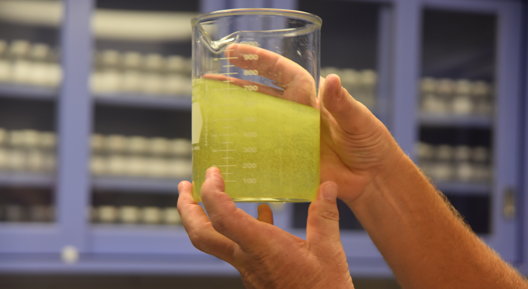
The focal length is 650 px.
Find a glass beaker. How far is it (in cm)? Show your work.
Position in the image: (256, 102)
Opposite edges: (251, 9), (262, 200)
Apparent size = √((262 − 251)² + (200 − 9)²) = 191 px
Real size ≈ 14.7 cm
Depth = focal length × real size / apparent size = 650 × 14.7 / 191 = 50.0 cm
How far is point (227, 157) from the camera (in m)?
0.488
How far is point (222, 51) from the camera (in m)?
0.507
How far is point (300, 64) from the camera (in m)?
0.521
